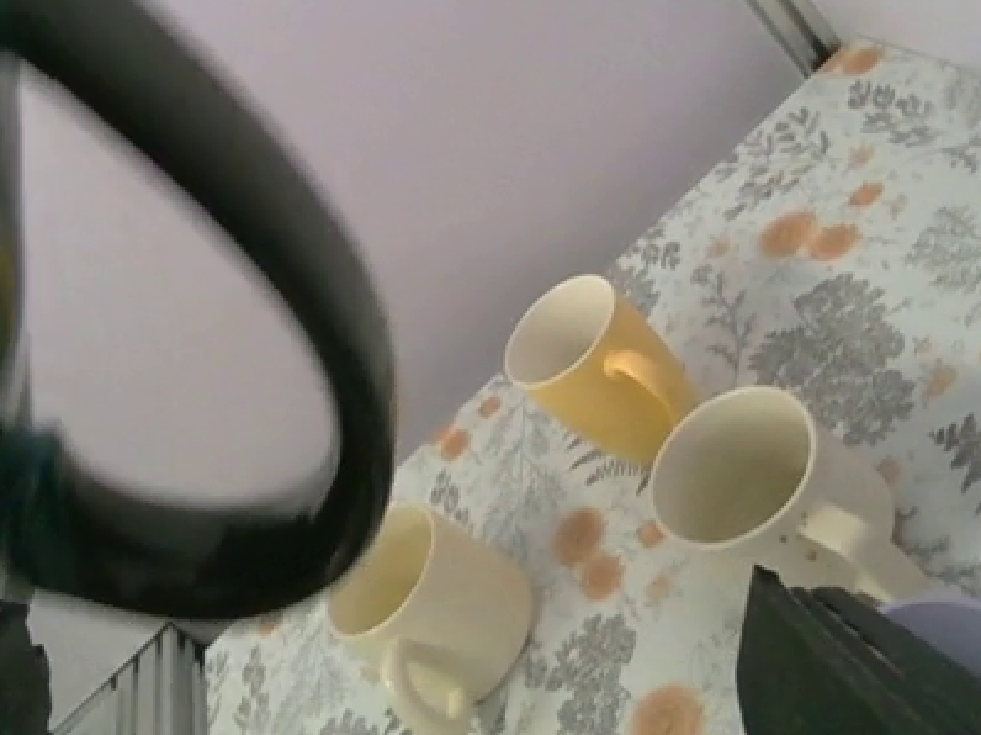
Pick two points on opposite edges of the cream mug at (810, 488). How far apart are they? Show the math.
Actual span ≈ 10.7 cm
Edge pixels: (664, 446), (894, 513)
Span in the image = √((894 - 664)² + (513 - 446)²) = 240 px
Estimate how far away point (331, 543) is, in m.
0.102
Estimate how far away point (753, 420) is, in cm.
51.9
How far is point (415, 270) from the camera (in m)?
0.852
